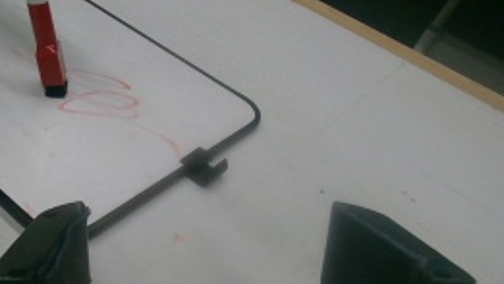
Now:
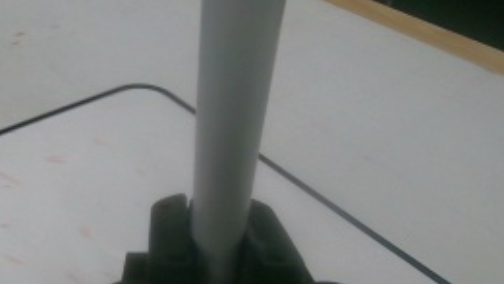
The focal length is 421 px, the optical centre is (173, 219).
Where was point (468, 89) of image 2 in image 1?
[275, 9]
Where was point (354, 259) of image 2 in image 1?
[178, 75]
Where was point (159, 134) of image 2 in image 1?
[61, 8]
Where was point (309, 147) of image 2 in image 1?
[163, 27]
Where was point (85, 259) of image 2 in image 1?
[14, 60]
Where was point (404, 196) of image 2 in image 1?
[217, 54]
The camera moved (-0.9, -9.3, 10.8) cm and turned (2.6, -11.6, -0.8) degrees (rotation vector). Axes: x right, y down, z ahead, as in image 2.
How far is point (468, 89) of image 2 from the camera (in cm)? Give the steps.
Match in image 1: (275, 9)
Lens distortion: small
With the camera's turn undone = (275, 9) rotated by (-2.6, 11.6, 0.8) degrees = (371, 20)
Shift in x = 371 - 468 = -97 px
Pixels from centre = 371 - 173 = 198 px
Depth = (focal length * move right - pixels from centre * move ahead) / shift = (421 * (-0.9) - 198 * 10.8) / (-97) = (-378.9 - 2138.4) / (-97) = -2517.3 / (-97) = 26.0 cm
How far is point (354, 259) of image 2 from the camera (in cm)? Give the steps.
Match in image 1: (178, 75)
Lens distortion: small
With the camera's turn undone = (178, 75) rotated by (-2.6, 11.6, 0.8) degrees = (266, 94)
Shift in y = 94 - 259 = -165 px
Pixels from centre = 94 - 219 = -125 px
Depth = (focal length * move down - pixels from centre * move ahead) / shift = (421 * (-9.3) - (-125) * 10.8) / (-165) = (-3915.3 - (-1350)) / (-165) = -2565.3 / (-165) = 15.5 cm
